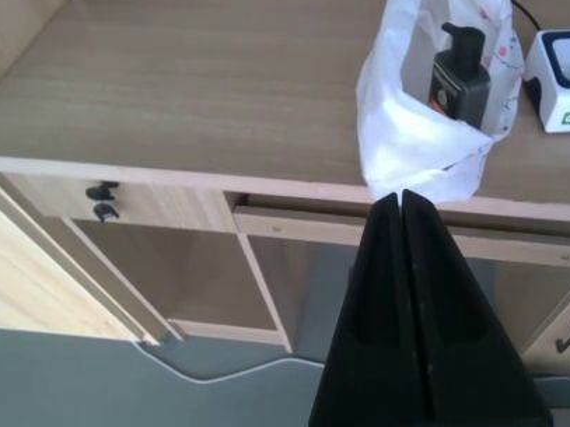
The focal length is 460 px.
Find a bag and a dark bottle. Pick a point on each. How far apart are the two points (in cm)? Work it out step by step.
Bag: at (425, 150), depth: about 42.5 cm
Dark bottle: at (461, 80), depth: about 45.1 cm
Offset in the image plane: about 8.4 cm
Depth offset = 45.1 - 42.5 = 2.6 cm
Straight-line distance = sqrt(offset in the image plane^2 + depth offset^2) = sqrt(8.4^2 + 2.6^2) = 8.8 cm
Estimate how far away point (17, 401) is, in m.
1.07
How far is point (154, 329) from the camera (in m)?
1.07
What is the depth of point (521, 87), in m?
0.59
